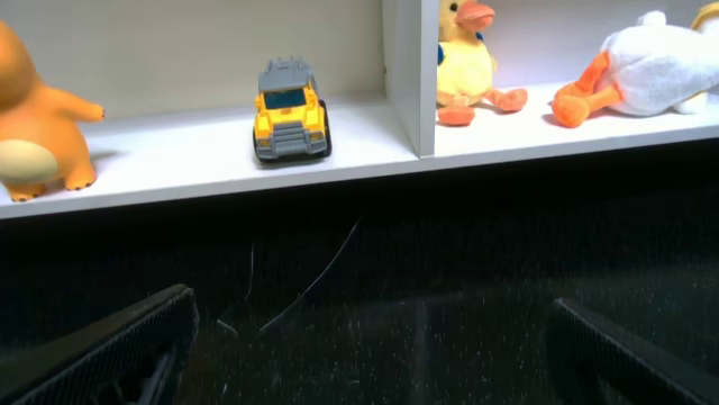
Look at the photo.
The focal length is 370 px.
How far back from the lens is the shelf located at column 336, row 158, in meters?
0.310 m.

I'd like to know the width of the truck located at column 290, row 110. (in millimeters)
54 mm.

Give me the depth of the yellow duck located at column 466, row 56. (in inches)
13.4 in.

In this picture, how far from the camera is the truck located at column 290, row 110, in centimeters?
28.6 cm.

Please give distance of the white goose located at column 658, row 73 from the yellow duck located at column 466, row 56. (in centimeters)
15.3 cm.

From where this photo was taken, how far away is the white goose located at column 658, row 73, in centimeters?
29.4 cm.

